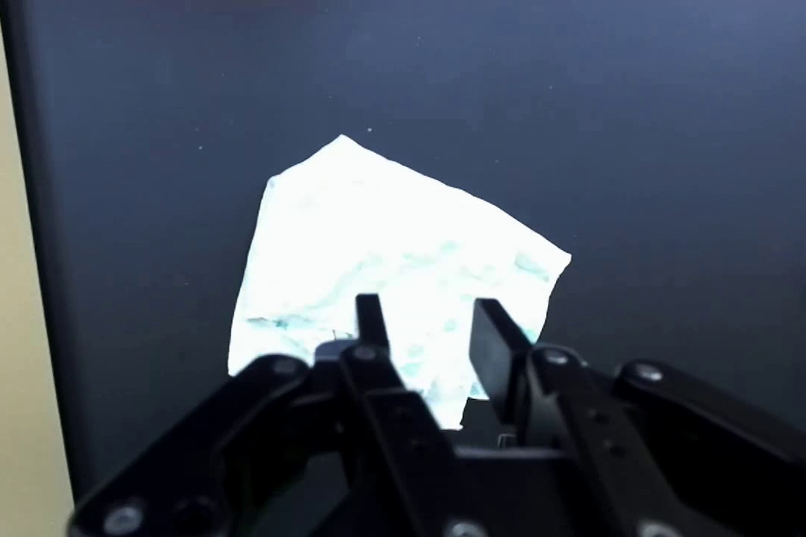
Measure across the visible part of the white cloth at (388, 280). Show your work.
Actual span ≈ 22.7 cm
Edge pixels: (251, 245), (544, 320)
Span in the image = √((544 - 251)² + (320 - 245)²) = 302 px
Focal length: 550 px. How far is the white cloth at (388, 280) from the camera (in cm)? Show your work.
Distance = focal length × actual span / span in the image = 550 × 22.7 / 302 = 41.3 cm
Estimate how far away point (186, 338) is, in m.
0.39
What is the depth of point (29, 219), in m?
0.36
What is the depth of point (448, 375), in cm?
39.9
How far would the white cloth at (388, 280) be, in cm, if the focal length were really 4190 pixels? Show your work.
Distance = focal length × actual span / span in the image = 4190 × 22.7 / 302 = 314.9 cm
